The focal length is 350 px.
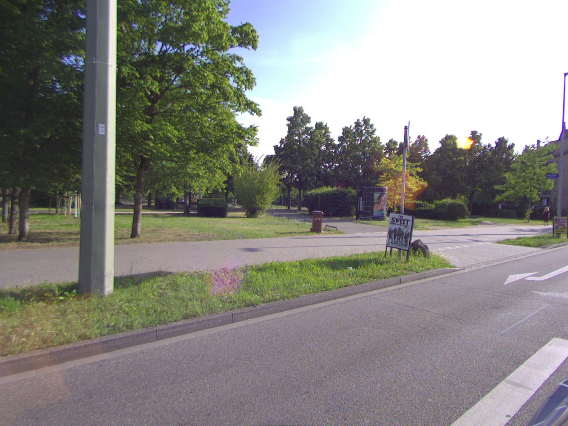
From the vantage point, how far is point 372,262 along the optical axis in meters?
8.14

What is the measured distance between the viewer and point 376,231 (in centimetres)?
1650

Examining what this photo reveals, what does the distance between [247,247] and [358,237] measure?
5.56 metres

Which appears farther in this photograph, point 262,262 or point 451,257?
point 451,257

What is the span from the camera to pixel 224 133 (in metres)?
13.0

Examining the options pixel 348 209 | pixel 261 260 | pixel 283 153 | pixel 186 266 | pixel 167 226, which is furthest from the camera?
pixel 283 153

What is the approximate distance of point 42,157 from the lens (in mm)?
9055

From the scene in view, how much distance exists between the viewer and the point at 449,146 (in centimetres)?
5204

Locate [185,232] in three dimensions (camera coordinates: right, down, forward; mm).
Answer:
(-3724, 701, 13429)

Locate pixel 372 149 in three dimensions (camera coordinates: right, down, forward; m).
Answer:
(12.54, -8.52, 49.44)

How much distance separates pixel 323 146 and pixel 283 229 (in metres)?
42.6

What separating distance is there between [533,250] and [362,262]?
893cm

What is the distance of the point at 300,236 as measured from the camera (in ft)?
42.3

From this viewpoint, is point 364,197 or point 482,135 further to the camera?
point 482,135

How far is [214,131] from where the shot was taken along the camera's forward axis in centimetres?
1190

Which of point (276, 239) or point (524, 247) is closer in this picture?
point (276, 239)

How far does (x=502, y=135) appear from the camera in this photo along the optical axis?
185 feet

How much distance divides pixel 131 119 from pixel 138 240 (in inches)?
132

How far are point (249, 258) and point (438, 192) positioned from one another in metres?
49.9

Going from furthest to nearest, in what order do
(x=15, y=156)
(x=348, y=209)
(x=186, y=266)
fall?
1. (x=348, y=209)
2. (x=15, y=156)
3. (x=186, y=266)

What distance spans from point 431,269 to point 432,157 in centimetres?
4958

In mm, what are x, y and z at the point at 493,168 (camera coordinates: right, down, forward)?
(32339, -6664, 53914)

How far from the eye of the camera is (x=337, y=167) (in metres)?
50.9
